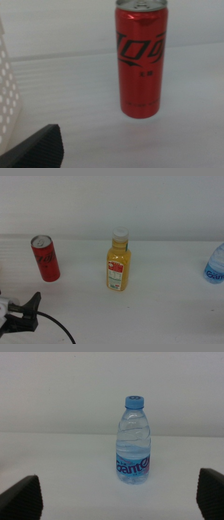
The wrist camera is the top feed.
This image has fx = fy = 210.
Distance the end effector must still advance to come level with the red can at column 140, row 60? The red can at column 140, row 60 is 11.8 centimetres ahead.
